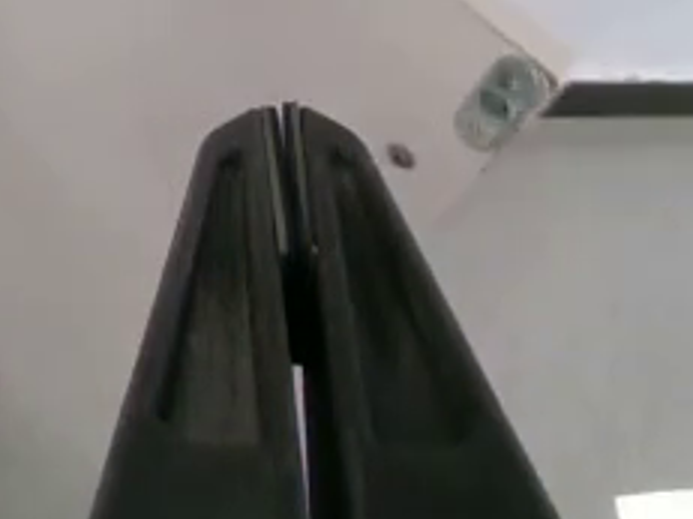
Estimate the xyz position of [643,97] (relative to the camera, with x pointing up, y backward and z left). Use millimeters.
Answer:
(227, -1405, -404)

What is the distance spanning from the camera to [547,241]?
133.6 centimetres

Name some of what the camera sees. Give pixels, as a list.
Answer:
- small round fitting [496,103]

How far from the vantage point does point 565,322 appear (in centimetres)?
131.2

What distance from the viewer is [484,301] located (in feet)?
4.211

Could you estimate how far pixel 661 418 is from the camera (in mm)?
1312

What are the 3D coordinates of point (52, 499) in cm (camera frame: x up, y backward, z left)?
(-24.8, -99.4, 30.6)

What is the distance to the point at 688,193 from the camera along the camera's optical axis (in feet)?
4.661

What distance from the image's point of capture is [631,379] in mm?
1317

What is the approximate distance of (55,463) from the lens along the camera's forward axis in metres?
1.003

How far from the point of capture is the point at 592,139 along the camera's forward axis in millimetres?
1401
